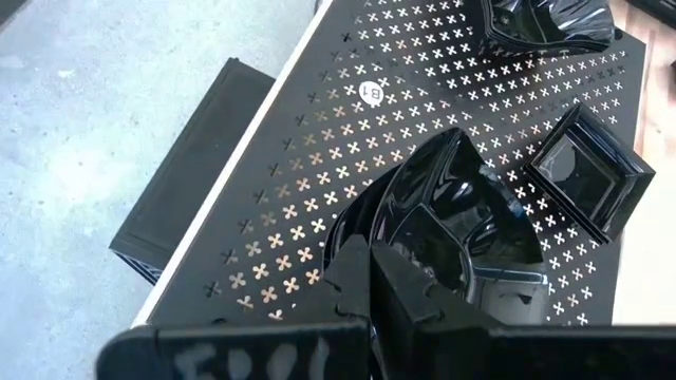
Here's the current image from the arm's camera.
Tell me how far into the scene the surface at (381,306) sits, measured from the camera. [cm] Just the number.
8.4
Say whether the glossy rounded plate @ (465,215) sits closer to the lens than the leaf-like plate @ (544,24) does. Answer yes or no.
yes
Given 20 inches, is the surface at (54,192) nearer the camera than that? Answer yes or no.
no
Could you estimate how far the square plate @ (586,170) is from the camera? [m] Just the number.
0.210
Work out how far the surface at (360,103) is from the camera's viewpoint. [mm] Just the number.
197
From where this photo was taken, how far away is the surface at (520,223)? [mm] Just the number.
149
